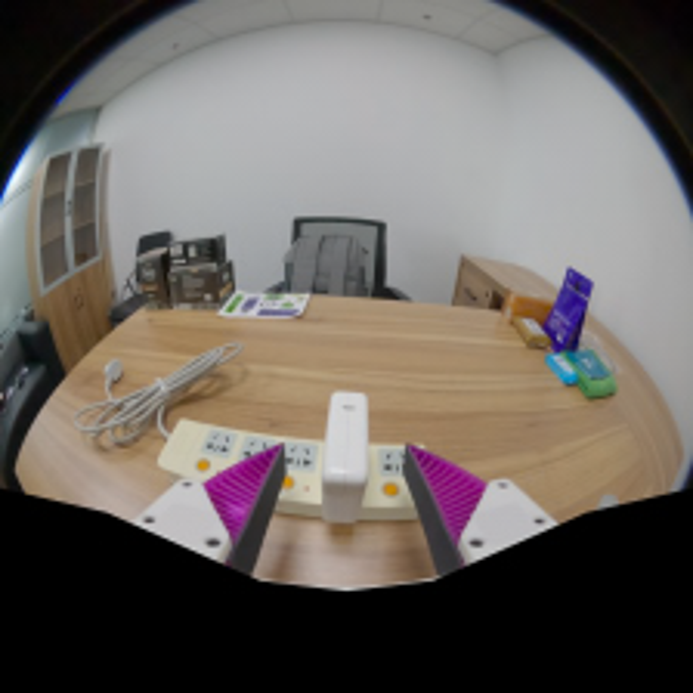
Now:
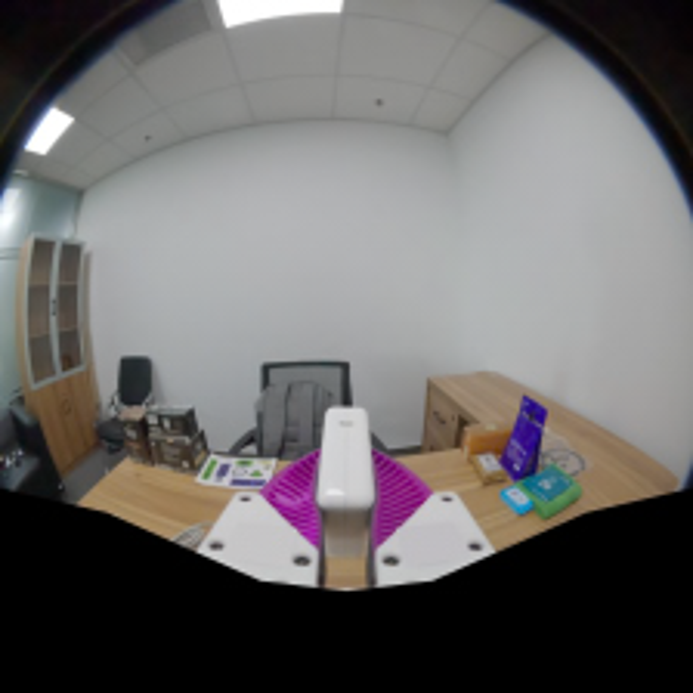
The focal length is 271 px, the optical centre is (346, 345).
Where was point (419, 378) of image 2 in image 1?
[450, 260]
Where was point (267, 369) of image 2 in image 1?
[299, 224]
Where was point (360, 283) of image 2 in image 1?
[400, 156]
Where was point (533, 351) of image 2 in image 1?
[568, 255]
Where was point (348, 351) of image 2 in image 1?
[384, 217]
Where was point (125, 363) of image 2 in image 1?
[144, 241]
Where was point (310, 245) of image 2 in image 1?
[350, 117]
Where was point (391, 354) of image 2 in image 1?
[425, 229]
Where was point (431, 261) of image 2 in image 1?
[474, 150]
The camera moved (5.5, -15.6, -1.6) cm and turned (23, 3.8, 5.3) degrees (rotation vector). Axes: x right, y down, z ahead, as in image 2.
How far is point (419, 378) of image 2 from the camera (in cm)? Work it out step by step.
In image 1: (450, 260)
Lens distortion: too large to triangulate
Depth ≈ 180.3 cm
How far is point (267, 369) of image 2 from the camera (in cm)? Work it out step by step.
In image 1: (299, 224)
Lens distortion: too large to triangulate
Depth ≈ 121.2 cm
